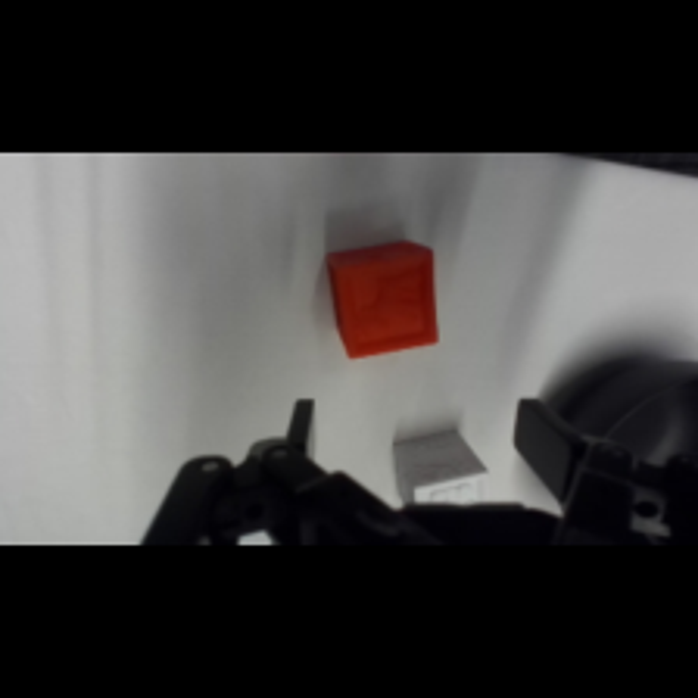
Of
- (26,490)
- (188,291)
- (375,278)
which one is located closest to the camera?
(375,278)

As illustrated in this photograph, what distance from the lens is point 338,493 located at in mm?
86

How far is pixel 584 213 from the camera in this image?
0.258 metres

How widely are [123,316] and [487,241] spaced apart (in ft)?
0.803

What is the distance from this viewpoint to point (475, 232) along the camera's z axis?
253mm

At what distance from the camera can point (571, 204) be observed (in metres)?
0.255

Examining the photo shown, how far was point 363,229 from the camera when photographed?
24.2cm

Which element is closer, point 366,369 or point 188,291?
point 188,291

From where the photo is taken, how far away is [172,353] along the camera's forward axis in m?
0.254

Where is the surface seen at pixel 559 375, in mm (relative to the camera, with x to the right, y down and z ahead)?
(167, 17, 302)

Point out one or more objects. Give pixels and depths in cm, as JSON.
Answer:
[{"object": "dark blurred mass", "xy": [631, 397], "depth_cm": 25.0}]

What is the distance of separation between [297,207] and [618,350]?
10.67 inches

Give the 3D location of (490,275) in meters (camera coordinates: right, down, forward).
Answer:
(0.099, -0.055, 0.265)

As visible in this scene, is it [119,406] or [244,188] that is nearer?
[244,188]

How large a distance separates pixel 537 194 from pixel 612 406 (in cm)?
15.1

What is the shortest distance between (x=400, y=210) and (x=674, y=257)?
21.3 centimetres

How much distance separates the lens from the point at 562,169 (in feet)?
0.806

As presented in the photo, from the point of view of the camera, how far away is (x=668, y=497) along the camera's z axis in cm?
10.2
